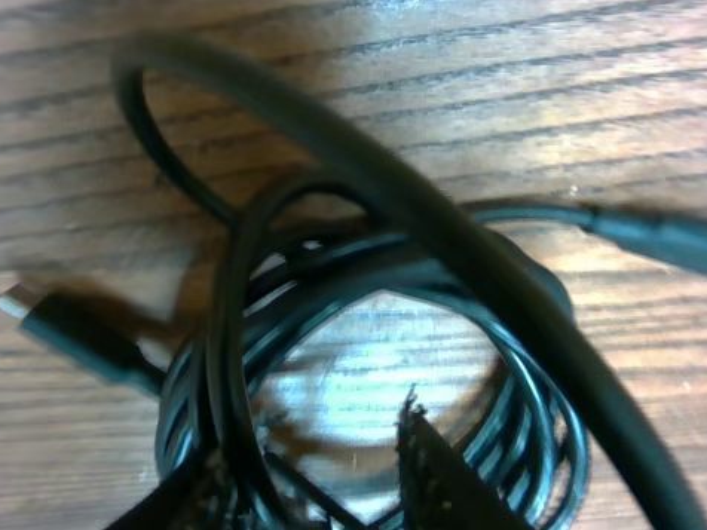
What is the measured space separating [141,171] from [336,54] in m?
0.045

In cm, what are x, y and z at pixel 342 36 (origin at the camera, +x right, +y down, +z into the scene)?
(-0.2, -4.3, 9.0)

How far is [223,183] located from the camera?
0.099 metres

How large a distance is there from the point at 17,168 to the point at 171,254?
0.034 m

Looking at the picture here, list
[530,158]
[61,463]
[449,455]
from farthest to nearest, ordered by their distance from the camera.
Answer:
[61,463] → [530,158] → [449,455]

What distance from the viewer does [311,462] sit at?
0.447 feet

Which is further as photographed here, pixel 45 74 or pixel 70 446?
pixel 70 446

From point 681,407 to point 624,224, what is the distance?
69mm

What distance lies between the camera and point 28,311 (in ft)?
0.344

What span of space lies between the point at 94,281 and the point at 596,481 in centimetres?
15.8

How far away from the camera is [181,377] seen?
0.353ft

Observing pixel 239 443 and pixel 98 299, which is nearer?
pixel 239 443

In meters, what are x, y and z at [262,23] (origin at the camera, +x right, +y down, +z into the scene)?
(-0.017, -0.044, 0.087)

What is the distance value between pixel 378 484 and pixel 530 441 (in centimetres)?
4.6

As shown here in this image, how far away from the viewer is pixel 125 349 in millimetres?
110

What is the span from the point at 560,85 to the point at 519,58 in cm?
1.1

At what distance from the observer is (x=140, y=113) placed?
0.299 feet

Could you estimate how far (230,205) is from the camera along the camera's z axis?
0.101 m

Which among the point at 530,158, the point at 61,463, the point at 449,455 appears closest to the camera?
the point at 449,455

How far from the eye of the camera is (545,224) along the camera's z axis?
0.369ft

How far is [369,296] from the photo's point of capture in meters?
0.115

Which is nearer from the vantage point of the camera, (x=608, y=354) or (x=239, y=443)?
(x=239, y=443)

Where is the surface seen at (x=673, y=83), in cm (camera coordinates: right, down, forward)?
(6.6, -3.8, 10.2)
